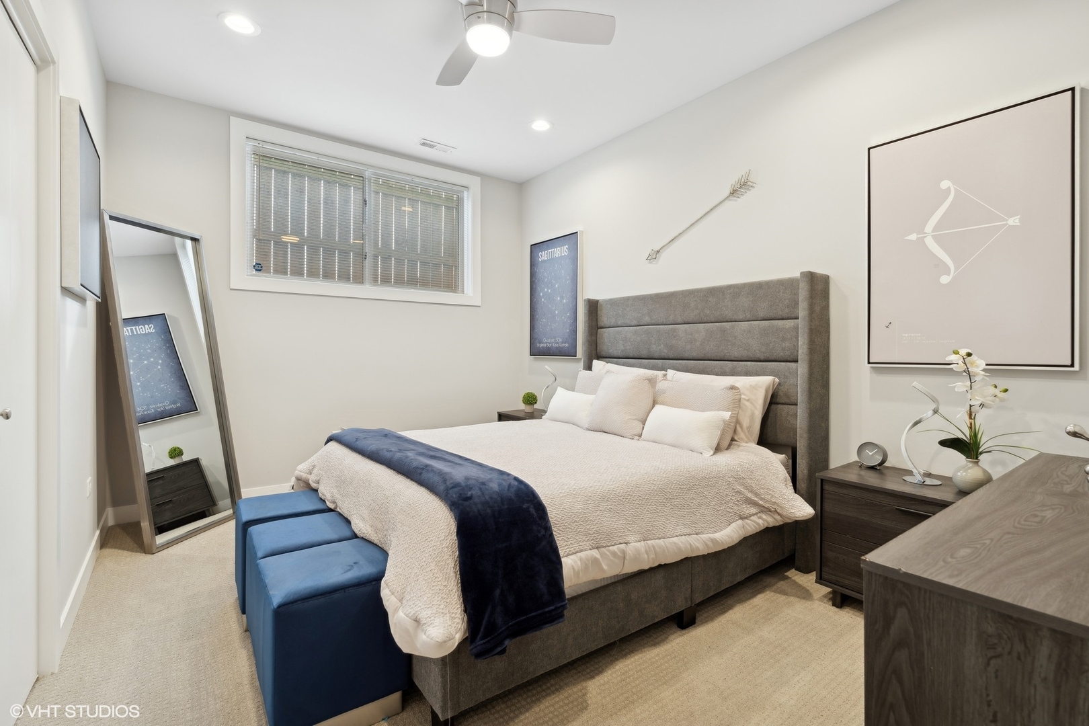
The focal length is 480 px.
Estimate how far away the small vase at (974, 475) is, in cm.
184.6
